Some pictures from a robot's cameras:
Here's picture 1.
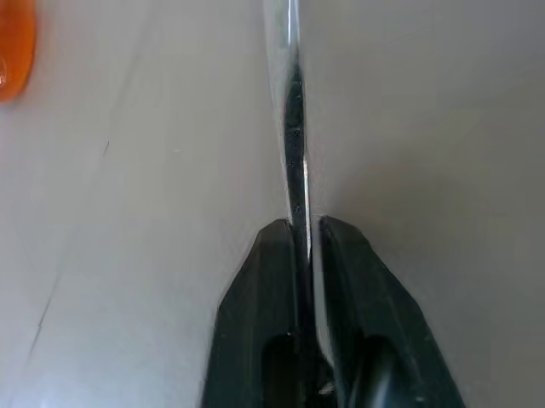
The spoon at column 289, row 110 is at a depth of 0.099 m.
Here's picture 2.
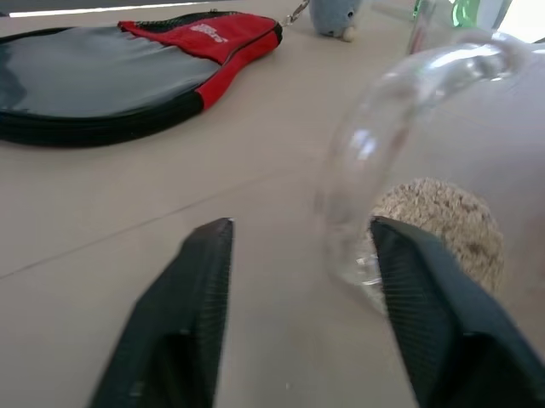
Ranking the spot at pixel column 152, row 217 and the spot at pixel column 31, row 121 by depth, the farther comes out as the spot at pixel column 31, row 121.
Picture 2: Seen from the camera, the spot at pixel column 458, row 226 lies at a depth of 0.134 m.
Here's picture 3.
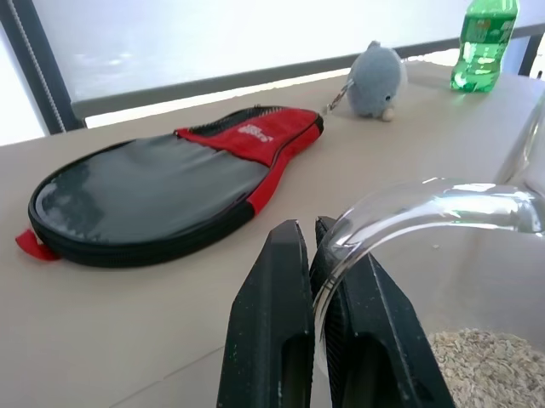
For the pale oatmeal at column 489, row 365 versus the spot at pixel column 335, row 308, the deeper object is the pale oatmeal at column 489, row 365.
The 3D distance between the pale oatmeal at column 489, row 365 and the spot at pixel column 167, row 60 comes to 0.630 m.
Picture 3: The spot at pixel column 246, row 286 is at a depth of 0.068 m.
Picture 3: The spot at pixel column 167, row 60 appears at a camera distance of 0.599 m.
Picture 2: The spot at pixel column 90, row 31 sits 0.293 m from the camera.
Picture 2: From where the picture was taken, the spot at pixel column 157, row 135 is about 0.202 m away.
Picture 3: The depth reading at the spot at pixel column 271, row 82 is 0.718 m.
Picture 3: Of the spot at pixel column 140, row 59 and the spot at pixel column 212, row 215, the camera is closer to the spot at pixel column 212, row 215.
